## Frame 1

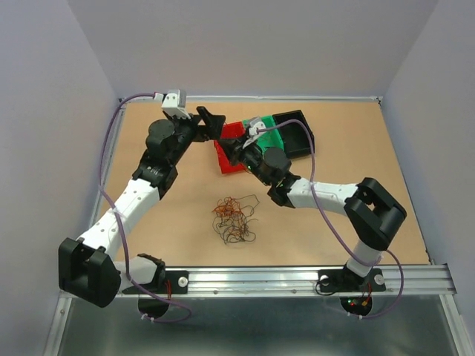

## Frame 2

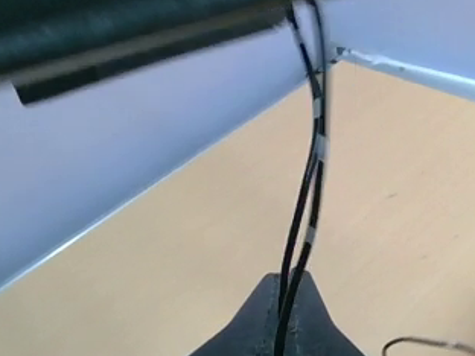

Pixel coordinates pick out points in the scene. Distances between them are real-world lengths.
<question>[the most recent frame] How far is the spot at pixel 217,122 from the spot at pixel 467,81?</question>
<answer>Close to 29.4 centimetres.</answer>
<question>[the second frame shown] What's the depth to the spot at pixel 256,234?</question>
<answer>The camera is 53.0 centimetres from the spot at pixel 256,234.</answer>
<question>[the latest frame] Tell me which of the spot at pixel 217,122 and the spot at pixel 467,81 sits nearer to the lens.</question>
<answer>The spot at pixel 467,81 is closer to the camera.</answer>
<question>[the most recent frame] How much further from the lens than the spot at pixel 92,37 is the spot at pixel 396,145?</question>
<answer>The spot at pixel 396,145 is 50.0 centimetres farther back.</answer>
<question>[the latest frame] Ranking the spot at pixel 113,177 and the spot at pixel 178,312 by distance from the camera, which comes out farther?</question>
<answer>The spot at pixel 113,177 is the more distant one.</answer>
